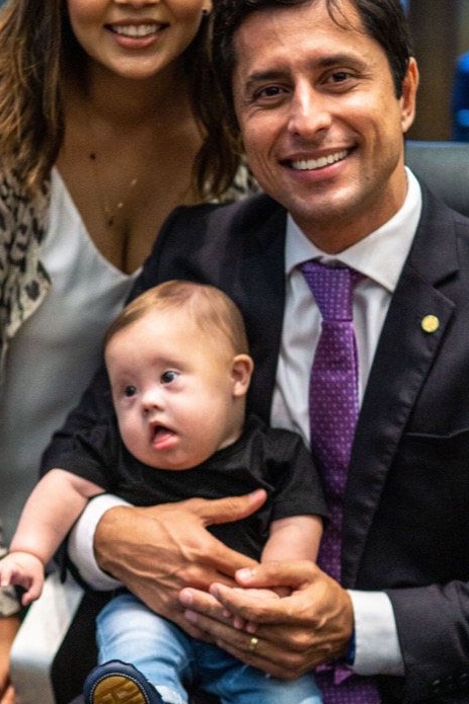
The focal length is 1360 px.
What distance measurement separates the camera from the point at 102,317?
188 cm

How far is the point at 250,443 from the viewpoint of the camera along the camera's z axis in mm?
1594

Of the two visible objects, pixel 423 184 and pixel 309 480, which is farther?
pixel 423 184

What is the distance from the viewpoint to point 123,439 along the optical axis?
165 centimetres

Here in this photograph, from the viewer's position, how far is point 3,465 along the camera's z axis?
1.94m

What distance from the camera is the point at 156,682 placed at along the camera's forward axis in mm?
1465

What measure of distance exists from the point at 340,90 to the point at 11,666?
81 cm

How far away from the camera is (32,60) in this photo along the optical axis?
5.93 feet

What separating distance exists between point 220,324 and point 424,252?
0.26 meters

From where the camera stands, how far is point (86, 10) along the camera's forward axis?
176 centimetres

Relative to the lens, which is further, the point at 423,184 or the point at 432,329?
the point at 423,184

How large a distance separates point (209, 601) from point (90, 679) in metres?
0.18

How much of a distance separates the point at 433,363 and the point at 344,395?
4.5 inches

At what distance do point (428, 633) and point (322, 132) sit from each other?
569 millimetres

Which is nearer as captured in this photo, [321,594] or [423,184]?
[321,594]

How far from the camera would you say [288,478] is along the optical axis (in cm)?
158

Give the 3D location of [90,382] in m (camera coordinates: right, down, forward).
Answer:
(-0.20, 0.04, 1.86)

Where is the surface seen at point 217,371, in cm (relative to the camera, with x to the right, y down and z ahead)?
(-2, 2, 159)

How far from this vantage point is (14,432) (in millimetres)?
1917

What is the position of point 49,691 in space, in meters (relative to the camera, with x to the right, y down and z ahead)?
(-0.23, 0.42, 1.67)

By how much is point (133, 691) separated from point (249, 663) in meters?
0.19
